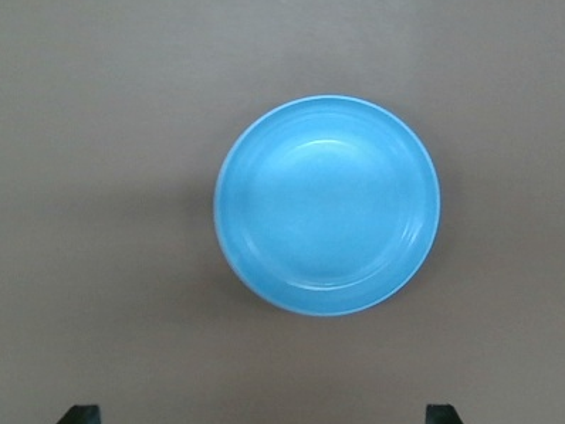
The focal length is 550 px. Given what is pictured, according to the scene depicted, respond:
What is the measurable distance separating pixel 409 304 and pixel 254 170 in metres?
0.196

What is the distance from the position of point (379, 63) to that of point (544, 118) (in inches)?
6.31

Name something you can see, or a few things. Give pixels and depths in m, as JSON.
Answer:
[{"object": "blue plate", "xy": [327, 206], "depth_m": 0.498}]

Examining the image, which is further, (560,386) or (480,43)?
(560,386)

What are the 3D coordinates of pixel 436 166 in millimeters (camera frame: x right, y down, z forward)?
(141, -41, 499)

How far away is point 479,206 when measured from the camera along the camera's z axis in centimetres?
50.7

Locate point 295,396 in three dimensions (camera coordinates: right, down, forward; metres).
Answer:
(0.013, 0.181, 0.540)

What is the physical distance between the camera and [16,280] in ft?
1.676

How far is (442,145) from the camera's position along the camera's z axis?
19.48 inches

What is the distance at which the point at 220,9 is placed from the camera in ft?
1.535

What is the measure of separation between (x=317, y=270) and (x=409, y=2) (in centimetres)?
25.1

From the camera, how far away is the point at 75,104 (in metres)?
0.481

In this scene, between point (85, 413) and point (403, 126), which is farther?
point (403, 126)

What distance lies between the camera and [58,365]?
0.528 metres

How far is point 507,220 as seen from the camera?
0.510 m

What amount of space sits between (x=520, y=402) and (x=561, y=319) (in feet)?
0.309

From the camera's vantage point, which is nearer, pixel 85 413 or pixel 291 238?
pixel 85 413

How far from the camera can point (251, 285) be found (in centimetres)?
49.6
